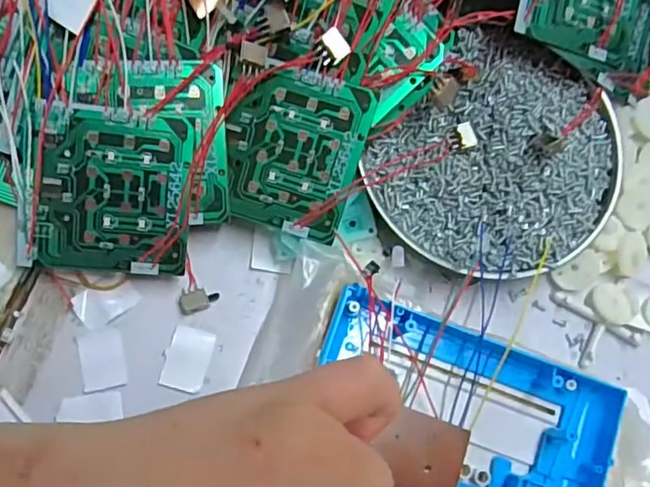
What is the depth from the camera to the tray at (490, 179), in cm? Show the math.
Opposite edges: (579, 73), (427, 260)
Real span across the view ≈ 12.1 cm
Apparent span = √((579 - 427)² + (260 - 73)²) = 241 px
Focal length ≈ 580 px
Distance = focal length × real span / apparent span = 580 × 12.1 / 241 = 29.1 cm
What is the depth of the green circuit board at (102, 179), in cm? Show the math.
Opposite edges: (111, 112), (111, 270)
Real span across the view ≈ 7.1 cm
Apparent span = 270 - 112 = 158 px
Distance = focal length × real span / apparent span = 580 × 7.1 / 158 = 26.1 cm
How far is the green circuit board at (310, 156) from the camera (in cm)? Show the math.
Opposite edges: (316, 71), (267, 225)
Real span across the view ≈ 7.4 cm
Apparent span = √((316 - 267)² + (225 - 71)²) = 162 px
Distance = focal length × real span / apparent span = 580 × 7.4 / 162 = 26.5 cm
